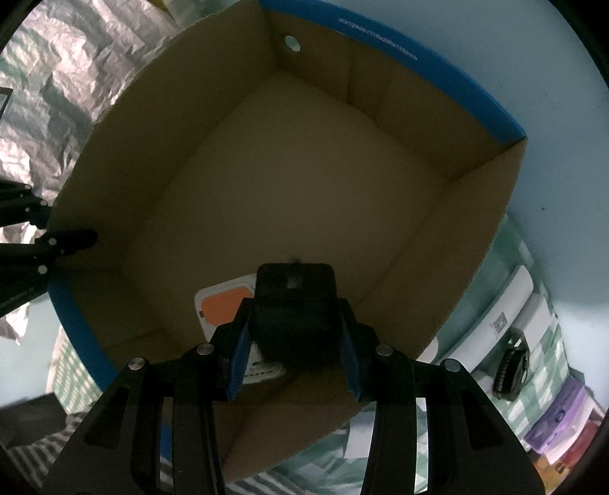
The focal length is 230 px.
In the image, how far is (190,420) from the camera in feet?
0.142

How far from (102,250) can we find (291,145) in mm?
220

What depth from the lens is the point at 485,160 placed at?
0.384ft

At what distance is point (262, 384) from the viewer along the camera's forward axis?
0.594 ft

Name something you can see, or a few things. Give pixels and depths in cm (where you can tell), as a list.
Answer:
- black charger block [295,305]
- box [381,76]: 12.9 cm

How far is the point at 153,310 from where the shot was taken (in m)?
0.202

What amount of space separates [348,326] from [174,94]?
0.206m

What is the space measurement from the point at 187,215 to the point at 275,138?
0.111 metres

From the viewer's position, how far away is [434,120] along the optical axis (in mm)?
129

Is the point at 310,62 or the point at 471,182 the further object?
the point at 310,62

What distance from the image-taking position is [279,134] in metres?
0.196

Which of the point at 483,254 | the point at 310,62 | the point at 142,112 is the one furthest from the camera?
the point at 310,62

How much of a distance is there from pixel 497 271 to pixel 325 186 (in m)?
0.201

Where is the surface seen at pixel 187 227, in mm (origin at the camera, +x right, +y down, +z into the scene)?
(-108, -21, 201)

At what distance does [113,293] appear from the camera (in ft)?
0.575

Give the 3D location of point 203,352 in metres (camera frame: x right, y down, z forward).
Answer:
(-0.035, 0.038, 0.073)

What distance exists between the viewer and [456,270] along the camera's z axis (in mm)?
85

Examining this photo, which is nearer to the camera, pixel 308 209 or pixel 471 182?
pixel 471 182
